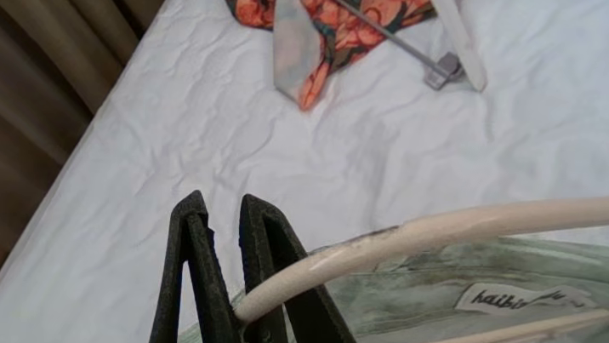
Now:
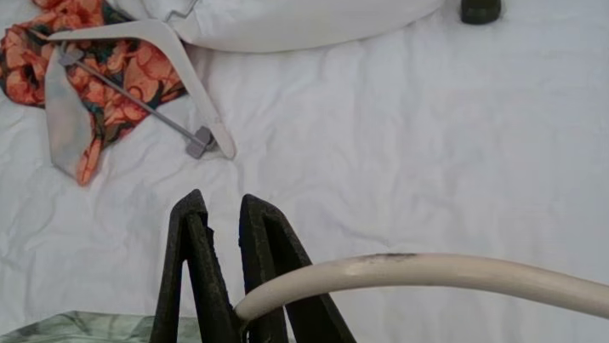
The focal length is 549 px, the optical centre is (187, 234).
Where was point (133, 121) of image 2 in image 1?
[366, 45]
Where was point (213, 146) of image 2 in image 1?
[458, 76]
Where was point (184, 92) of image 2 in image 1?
[431, 14]
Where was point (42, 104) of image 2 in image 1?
[270, 26]
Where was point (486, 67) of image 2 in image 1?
out of view
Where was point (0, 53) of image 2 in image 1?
out of view
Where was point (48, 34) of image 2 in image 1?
out of view
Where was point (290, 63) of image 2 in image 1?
out of view
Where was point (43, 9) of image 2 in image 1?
out of view
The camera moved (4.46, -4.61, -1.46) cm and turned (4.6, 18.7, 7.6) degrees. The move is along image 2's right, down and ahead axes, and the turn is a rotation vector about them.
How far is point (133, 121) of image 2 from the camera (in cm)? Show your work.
Match in image 1: (366, 45)
Lens distortion: small
Without the rotation = (366, 45) rotated by (-4.6, -18.7, -7.6) degrees = (158, 91)
Shift in y = 91 − 121 = -30 px
Pixels from centre = 91 − 234 = -143 px
Depth = (focal length × move down − pixels from centre × move ahead) ÷ shift = (549 × (-4.61) − (-143) × (-1.46)) ÷ (-30) = (-2530.89 − 208.78) ÷ (-30) = -2739.67 ÷ (-30) = 91.3 cm
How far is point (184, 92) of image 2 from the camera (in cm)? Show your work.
Match in image 1: (431, 14)
Lens distortion: small
Without the rotation = (431, 14) rotated by (-4.6, -18.7, -7.6) degrees = (210, 62)
Shift in y = 62 − 92 = -30 px
Pixels from centre = 62 − 234 = -172 px
Depth = (focal length × move down − pixels from centre × move ahead) ÷ shift = (549 × (-4.61) − (-172) × (-1.46)) ÷ (-30) = (-2530.89 − 251.12) ÷ (-30) = -2782.01 ÷ (-30) = 92.7 cm
